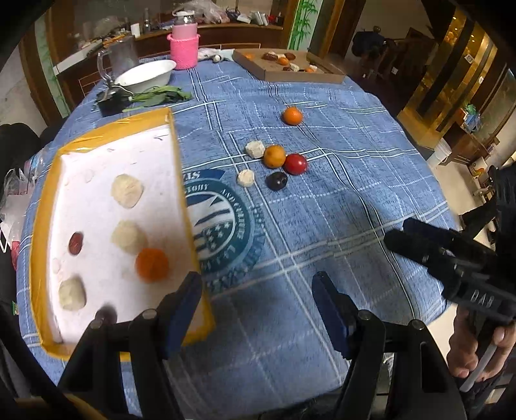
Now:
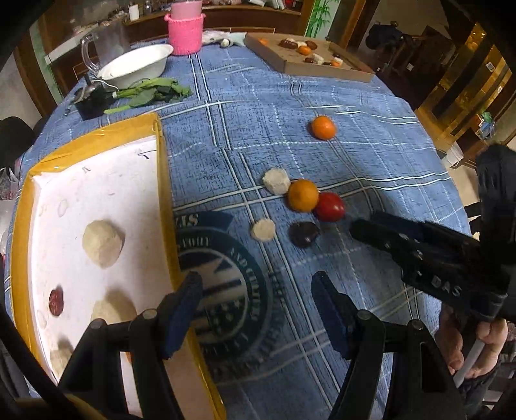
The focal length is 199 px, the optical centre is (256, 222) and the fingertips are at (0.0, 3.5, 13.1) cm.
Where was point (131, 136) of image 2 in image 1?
[148, 124]
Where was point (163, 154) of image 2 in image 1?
[175, 135]
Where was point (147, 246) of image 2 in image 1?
[161, 193]
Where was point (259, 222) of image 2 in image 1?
[242, 171]
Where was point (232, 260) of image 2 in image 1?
[223, 196]
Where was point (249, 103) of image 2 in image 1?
[235, 101]
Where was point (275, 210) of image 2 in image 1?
[255, 168]
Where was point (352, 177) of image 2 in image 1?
[316, 147]
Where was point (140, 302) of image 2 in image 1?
[153, 232]
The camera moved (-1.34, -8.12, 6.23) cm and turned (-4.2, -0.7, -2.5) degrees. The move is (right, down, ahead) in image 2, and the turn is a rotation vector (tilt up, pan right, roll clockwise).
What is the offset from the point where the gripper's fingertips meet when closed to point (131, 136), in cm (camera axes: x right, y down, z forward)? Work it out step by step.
In image 1: (148, 124)
Lens distortion: too large to triangulate
Estimated depth ≈ 18.6 cm
Right of the camera ≈ -14.9 cm
Down from the camera ≈ -10.3 cm
Offset = (right, down, depth) − fingertips = (-14.9, -10.3, 18.6) − (0.0, 3.5, 13.1) = (-14.9, -13.8, 5.5) cm
Is that point where the fingertips would close? no
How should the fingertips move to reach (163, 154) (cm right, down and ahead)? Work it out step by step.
In image 1: (175, 135)
Lens distortion: too large to triangulate
Estimated depth ≈ 17.7 cm
Right of the camera ≈ -9.4 cm
Down from the camera ≈ -6.9 cm
Offset = (right, down, depth) − fingertips = (-9.4, -6.9, 17.7) − (0.0, 3.5, 13.1) = (-9.4, -10.4, 4.6) cm
Is that point where the fingertips would close? no
